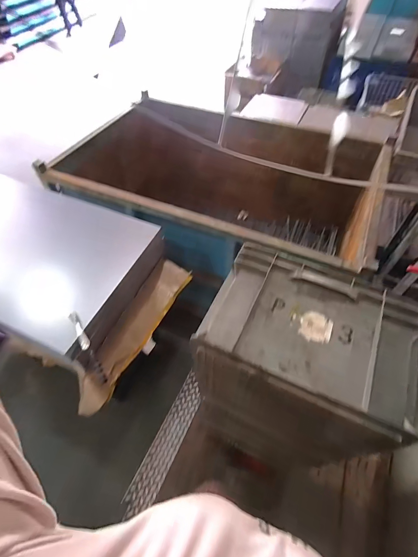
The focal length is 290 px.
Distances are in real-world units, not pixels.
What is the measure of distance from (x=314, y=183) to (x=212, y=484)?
6.268ft

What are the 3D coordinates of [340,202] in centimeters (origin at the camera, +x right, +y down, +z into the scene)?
(94.8, -54.7, 207.3)

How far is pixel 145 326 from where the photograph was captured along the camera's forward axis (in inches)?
50.70

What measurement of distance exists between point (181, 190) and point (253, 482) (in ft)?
6.469

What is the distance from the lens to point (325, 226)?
2.147 metres

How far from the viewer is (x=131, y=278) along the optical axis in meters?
1.149

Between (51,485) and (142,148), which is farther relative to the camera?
(142,148)

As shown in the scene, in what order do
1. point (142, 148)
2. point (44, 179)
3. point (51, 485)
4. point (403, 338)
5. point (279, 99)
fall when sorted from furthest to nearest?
1. point (279, 99)
2. point (142, 148)
3. point (44, 179)
4. point (51, 485)
5. point (403, 338)

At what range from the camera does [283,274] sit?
0.630m

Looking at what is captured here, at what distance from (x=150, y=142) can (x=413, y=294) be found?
1.904 metres

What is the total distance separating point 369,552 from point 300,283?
1.166 metres

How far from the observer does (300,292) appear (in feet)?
1.979

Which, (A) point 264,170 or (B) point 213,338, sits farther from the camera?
(A) point 264,170

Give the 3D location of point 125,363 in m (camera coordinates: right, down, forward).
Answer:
(-0.348, 0.354, 1.198)

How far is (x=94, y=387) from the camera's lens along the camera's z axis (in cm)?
106.9

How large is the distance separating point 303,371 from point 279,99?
254.5cm

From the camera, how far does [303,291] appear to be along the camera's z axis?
0.603 meters

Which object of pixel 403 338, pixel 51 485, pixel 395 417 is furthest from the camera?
pixel 51 485

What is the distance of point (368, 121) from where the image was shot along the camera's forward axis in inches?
85.52

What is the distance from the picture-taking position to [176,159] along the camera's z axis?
2218mm

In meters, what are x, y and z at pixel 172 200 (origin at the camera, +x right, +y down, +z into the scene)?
(-0.301, -0.635, 2.349)

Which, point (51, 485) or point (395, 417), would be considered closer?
point (395, 417)

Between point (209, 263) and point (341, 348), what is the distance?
41.56 inches
